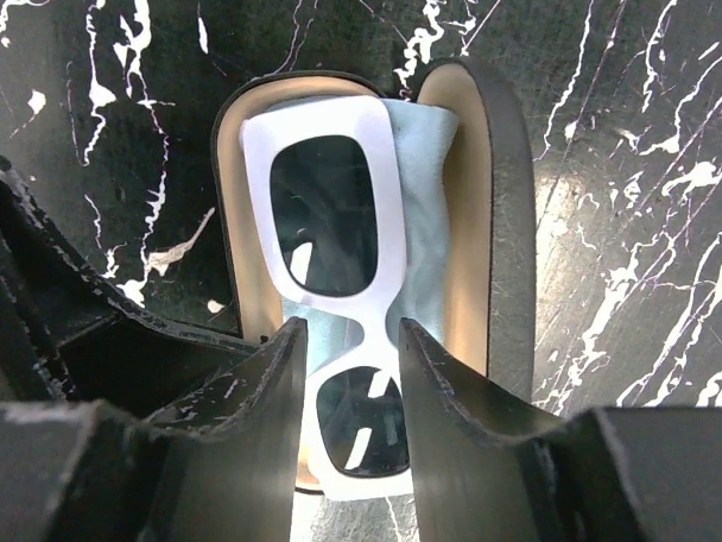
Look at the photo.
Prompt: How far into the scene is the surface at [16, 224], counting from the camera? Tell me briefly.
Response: The camera is 3.1 inches from the surface at [16, 224].

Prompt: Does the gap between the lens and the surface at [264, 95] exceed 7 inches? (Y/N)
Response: N

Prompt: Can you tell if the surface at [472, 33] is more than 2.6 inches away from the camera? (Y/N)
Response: Y

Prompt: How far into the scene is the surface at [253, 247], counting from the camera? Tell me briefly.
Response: The surface at [253, 247] sits about 6.1 inches away.

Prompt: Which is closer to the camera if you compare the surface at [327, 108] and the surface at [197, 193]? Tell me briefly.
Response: The surface at [327, 108], it seems.

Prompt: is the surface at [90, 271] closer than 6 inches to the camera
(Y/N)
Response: Y

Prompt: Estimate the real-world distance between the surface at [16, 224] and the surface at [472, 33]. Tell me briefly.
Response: roughly 5.5 inches

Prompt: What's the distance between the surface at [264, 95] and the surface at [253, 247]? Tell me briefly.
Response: About 1.9 inches.

